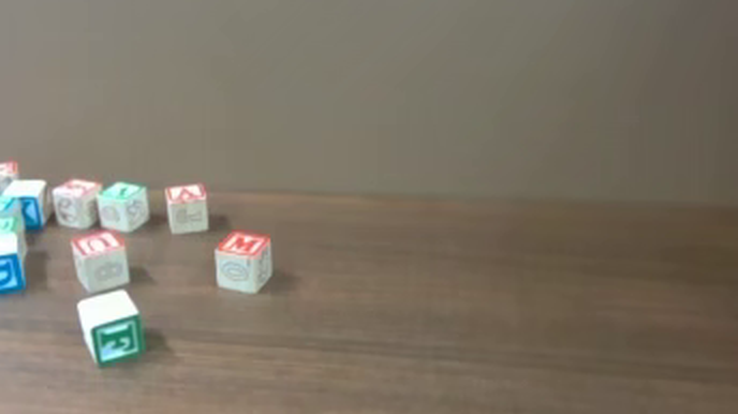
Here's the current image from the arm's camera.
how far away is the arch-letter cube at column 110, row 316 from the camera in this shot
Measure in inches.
about 16.0 inches
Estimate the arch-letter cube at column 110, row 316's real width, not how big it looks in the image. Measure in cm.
about 3.1 centimeters
